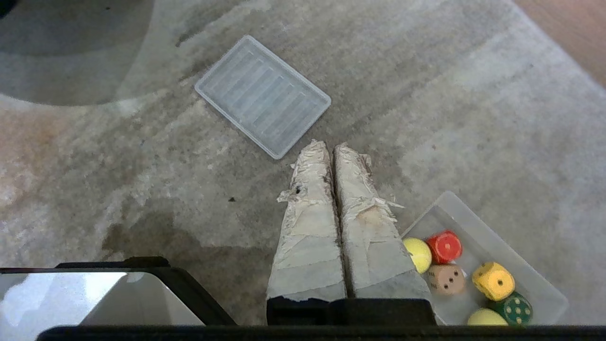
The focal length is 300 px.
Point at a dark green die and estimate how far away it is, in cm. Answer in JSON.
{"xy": [514, 308], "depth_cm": 51.2}
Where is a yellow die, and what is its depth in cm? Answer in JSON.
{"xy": [493, 281], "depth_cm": 52.5}
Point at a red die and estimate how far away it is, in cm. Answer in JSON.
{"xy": [442, 242], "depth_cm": 54.5}
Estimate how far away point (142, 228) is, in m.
0.64
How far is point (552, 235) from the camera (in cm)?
58.3
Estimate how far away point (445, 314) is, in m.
0.56
